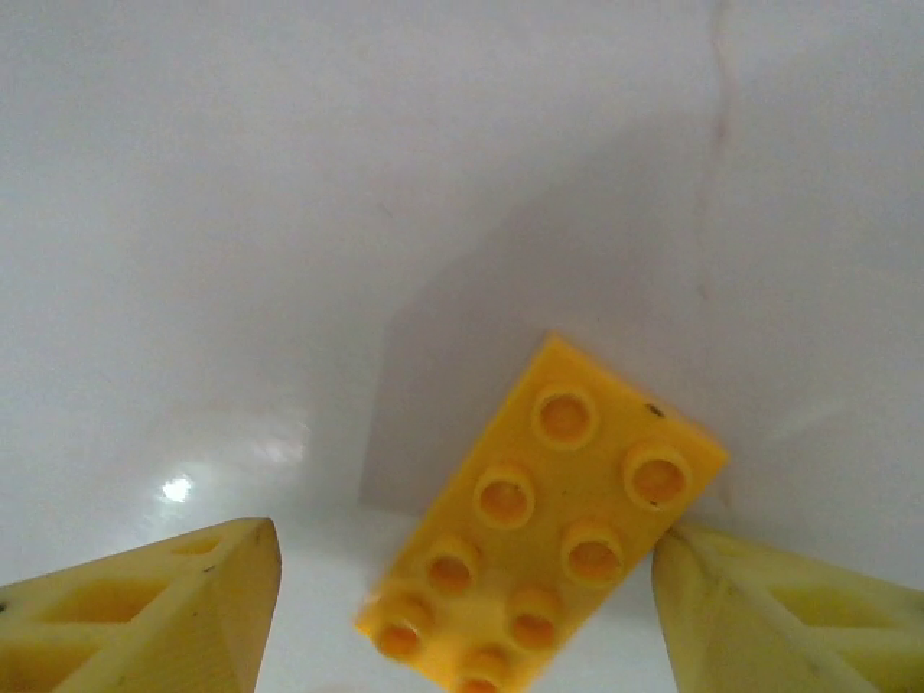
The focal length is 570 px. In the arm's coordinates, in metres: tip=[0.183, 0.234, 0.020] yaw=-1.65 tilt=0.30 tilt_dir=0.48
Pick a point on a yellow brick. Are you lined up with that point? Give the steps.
Yellow brick: at (542, 520)
Going straight down, the gripper lands at: (467, 549)
Gap right in the image ≈ 0.012 m
Gap up in the image ≈ 0.007 m
Image right, in the arm's axes = (cos(yaw), sin(yaw)) = (cos(-1.65), sin(-1.65)) = (-0.079, -0.997)
Image up, in the arm's axes = (-sin(yaw), cos(yaw)) = (0.997, -0.079)
Move = gap right × image right + gap up × image up = 0.012 × (-0.079, -0.997) + 0.007 × (0.997, -0.079) = (0.006, -0.013) m
Target = tip + move = (0.183, 0.234) + (0.006, -0.013) = (0.189, 0.221) m
Length of the move = √(0.006² + (-0.013)²) = 0.014 m
Lined up (within 0.02 m)? 0.014 < 0.02, so yes
